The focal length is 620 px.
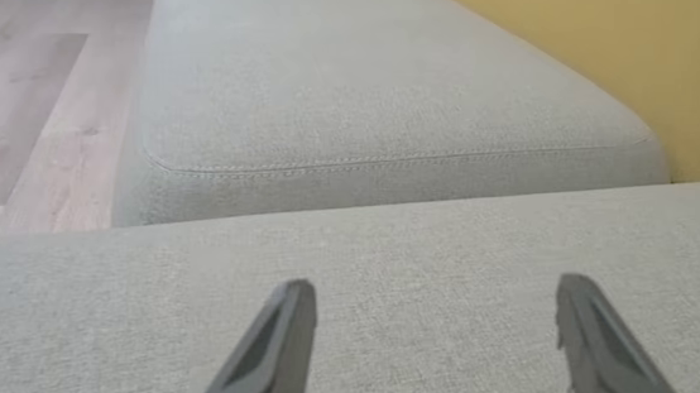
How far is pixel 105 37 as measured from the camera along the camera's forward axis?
2.207m

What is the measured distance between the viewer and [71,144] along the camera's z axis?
4.605ft

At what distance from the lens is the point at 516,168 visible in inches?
22.91

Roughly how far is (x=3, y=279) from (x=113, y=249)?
5.4cm

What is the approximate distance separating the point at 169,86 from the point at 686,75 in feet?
1.852

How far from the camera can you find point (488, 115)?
0.612m

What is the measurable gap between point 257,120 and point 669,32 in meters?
0.477

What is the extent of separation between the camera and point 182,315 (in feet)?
0.963

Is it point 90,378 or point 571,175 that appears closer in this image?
point 90,378

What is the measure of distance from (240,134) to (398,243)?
26.3cm

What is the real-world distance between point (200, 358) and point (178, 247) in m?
0.108

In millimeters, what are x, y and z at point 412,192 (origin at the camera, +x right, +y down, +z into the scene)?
(58, -3, 561)

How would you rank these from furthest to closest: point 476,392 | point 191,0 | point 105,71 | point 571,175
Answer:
point 105,71 → point 191,0 → point 571,175 → point 476,392

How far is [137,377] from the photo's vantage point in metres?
0.255

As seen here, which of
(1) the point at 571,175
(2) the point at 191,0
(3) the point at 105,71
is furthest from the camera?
(3) the point at 105,71

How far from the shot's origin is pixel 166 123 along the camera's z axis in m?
0.601

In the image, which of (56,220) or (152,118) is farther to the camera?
(56,220)

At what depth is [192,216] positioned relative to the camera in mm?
532

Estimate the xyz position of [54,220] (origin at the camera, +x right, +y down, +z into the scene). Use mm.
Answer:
(-497, 43, 1117)

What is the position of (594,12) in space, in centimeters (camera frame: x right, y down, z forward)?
(33.5, -25.4, 82.4)

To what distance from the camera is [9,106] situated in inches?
62.95

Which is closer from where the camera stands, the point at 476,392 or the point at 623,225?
the point at 476,392

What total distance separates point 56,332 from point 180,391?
7.5 centimetres
